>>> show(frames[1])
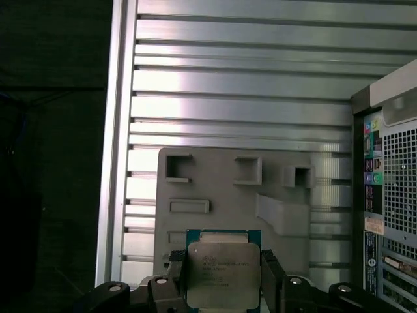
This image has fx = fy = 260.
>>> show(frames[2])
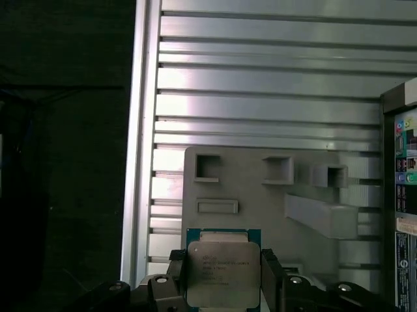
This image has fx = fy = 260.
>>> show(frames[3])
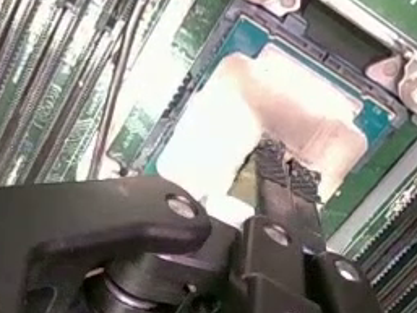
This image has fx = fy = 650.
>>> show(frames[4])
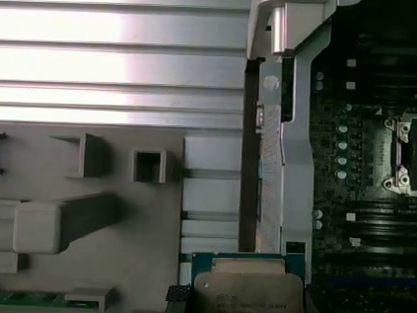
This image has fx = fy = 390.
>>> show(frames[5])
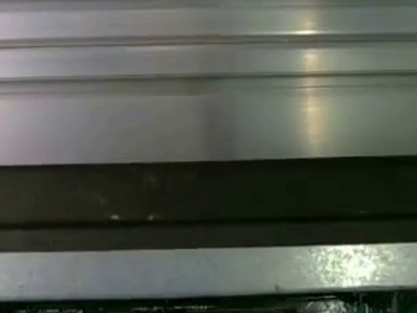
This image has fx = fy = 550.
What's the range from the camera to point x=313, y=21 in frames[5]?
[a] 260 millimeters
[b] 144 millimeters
a
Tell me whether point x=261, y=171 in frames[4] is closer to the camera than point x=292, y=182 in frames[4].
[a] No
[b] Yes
a
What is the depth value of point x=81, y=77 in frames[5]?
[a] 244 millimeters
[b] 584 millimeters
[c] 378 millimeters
a
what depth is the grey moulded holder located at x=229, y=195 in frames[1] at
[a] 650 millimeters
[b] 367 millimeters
b
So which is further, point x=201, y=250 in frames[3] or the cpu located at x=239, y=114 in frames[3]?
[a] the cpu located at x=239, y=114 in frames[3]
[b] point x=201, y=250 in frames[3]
a
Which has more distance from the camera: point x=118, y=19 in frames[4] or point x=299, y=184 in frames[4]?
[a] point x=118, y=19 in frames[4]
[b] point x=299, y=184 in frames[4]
a
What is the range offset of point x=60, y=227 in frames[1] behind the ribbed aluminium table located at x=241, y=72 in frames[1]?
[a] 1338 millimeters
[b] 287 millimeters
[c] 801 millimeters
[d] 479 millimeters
c
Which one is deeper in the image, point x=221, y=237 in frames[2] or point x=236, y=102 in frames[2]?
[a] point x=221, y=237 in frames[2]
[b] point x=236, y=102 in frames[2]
b
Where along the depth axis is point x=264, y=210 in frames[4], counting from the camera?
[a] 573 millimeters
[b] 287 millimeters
b
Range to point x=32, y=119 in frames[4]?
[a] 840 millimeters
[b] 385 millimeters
b
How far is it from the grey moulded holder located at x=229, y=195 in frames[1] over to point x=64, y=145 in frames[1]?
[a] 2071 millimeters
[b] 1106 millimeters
b
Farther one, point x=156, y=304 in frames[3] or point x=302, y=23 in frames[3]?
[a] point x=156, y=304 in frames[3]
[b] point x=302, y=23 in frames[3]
b
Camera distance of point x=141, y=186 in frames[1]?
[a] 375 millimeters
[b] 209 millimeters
a
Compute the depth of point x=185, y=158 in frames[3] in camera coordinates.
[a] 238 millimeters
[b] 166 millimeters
b
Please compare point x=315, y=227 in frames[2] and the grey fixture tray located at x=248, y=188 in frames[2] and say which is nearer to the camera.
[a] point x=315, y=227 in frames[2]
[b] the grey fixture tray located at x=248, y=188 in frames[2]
a
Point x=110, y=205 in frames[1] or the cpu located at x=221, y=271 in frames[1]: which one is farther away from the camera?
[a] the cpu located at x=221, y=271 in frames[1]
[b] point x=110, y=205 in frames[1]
b
